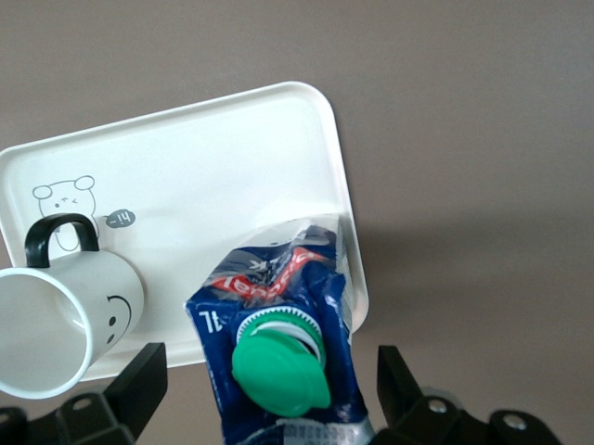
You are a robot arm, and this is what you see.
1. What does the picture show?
A white mug with a black handle and a blue carton with a green cap are at a white tray on a plain grey-brown surface, with black gripper jaws at the bottom edge.
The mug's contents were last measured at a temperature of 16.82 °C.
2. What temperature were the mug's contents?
They were measured at 16.82 °C.
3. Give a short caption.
A mug and a carton with a white tray, seen from a gripper camera.
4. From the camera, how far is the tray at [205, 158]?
0.309 m.
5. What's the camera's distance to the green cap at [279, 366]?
0.114 m.
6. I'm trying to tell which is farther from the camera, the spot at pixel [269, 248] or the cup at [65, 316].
The cup at [65, 316].
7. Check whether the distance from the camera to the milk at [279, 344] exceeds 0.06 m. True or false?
True.
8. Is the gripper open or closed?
It is open.
